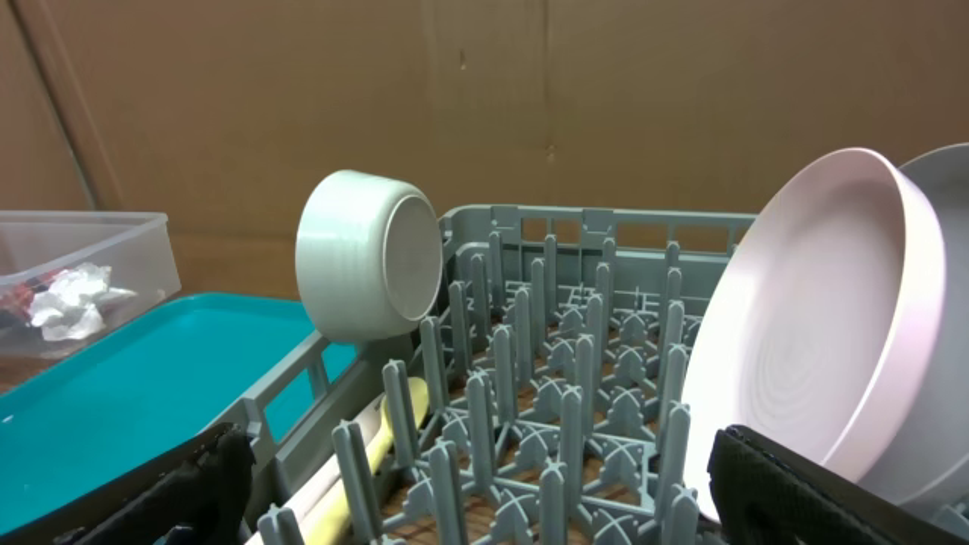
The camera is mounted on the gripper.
1. Distance, please: fingertips to the bowl @ (368, 235). Use m.
About 0.204m straight-line.
